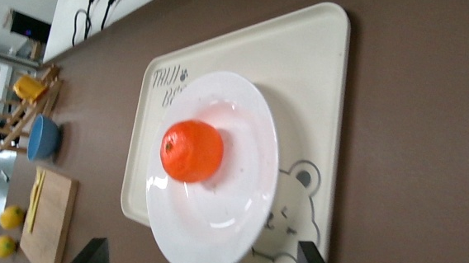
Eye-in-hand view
- Is the orange near (192,143) too wide for the jaws at an opening of 10 cm? Format: JSON
- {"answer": false}
- For the lemon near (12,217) to end up at the orange near (192,143), does it shift right or left? Format: JSON
- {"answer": "right"}
- In the camera view, which way is the cutting board near (44,245) from the orange near (192,143): left or right? Format: JSON
- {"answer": "left"}
- Keeping the lemon where it is, which way must the plate near (206,223) be moved to reach it, right or left? Format: JSON
- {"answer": "left"}
- Which is it for the orange near (192,143) to reach the lemon: farther from the camera, or closer to it? Format: JSON
- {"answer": "farther"}
- Toward the orange near (192,143) in the image: is the lemon moved up or down? Format: JSON
- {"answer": "up"}
- To place the orange near (192,143) at the cutting board near (44,245), would a person move it down or up in the picture? Format: JSON
- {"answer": "down"}
